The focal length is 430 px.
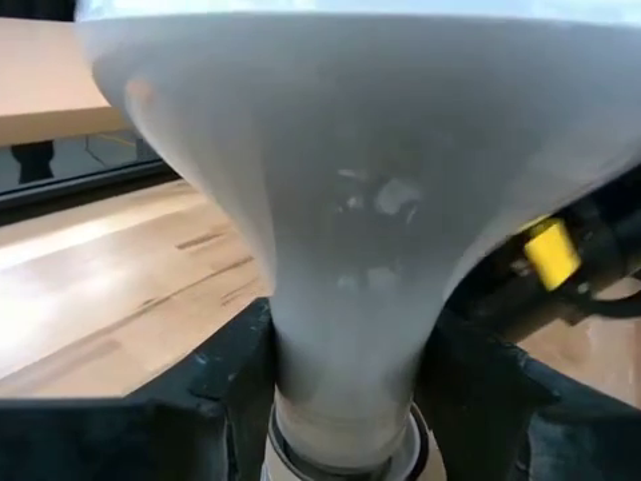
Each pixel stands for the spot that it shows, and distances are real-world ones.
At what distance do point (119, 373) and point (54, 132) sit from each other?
0.274 meters

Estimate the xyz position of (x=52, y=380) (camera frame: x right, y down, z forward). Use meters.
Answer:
(-0.122, 0.064, 0.188)

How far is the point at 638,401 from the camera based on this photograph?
262mm

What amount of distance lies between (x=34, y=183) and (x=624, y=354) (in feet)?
1.481

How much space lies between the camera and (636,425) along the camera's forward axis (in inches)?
1.63

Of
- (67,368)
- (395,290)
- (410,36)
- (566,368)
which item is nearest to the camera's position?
(410,36)

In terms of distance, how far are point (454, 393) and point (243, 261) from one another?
9.95 inches

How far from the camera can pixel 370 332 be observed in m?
0.080

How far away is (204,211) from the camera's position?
375 mm

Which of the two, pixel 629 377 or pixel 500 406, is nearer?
pixel 500 406

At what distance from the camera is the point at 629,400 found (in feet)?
0.859

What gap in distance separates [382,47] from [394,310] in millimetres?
46

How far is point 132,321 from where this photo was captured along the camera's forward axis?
0.235 meters

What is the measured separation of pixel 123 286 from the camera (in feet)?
0.857

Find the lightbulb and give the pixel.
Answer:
(386, 201)

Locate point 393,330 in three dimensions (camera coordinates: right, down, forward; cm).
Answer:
(1.3, 1.7, 8.1)

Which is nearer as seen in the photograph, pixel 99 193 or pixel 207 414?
pixel 207 414

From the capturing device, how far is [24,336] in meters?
0.207
